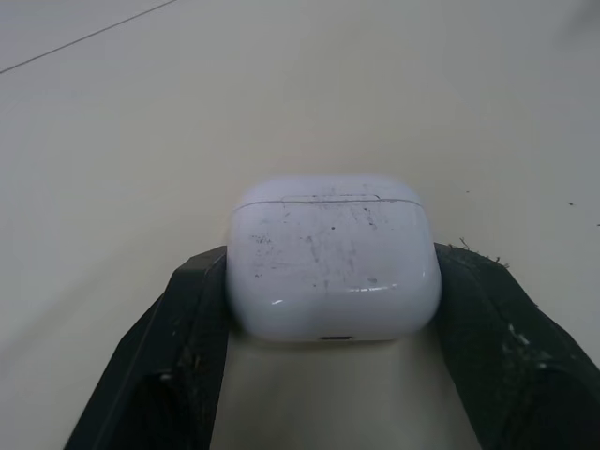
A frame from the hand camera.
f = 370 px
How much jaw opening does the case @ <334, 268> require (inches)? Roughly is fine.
2
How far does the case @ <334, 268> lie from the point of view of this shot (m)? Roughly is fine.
0.08
